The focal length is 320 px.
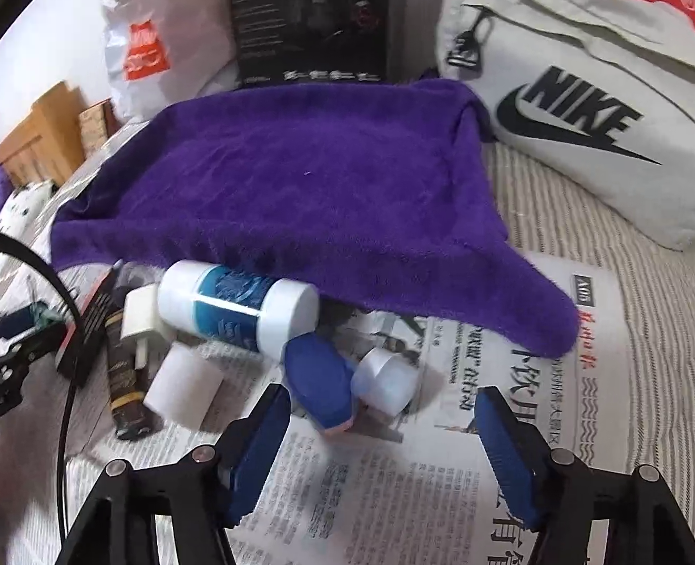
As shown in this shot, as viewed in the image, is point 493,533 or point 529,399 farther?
point 529,399

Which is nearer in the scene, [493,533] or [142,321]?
[493,533]

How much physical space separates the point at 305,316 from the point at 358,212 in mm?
91

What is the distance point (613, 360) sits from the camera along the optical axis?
12.4 cm

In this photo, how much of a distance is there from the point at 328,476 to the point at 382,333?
0.234 feet

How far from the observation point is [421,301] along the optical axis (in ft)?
0.491

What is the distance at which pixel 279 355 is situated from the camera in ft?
0.419

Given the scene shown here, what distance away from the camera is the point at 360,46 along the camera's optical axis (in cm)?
31.0

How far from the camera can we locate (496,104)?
0.229 meters

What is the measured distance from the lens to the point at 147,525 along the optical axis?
0.180 ft

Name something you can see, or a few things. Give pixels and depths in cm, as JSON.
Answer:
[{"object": "white plug", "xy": [140, 317], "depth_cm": 14.0}, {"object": "Nike bag", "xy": [612, 106], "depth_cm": 15.3}, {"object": "white cylinder", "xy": [183, 385], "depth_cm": 11.9}, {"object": "small pale blue bottle", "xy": [385, 376], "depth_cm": 12.4}, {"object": "newspaper", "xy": [401, 522], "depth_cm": 9.9}]

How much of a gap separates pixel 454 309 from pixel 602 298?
0.312 ft

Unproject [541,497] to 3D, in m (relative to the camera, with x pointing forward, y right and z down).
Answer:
(0.052, 0.044, 0.049)

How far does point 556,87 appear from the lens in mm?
179

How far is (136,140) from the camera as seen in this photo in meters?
0.267

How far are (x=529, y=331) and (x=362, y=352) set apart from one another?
3.14 inches

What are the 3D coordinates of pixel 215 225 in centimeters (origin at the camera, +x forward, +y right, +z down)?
(15.5, -6.8, -3.0)

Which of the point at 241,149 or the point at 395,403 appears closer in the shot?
the point at 395,403
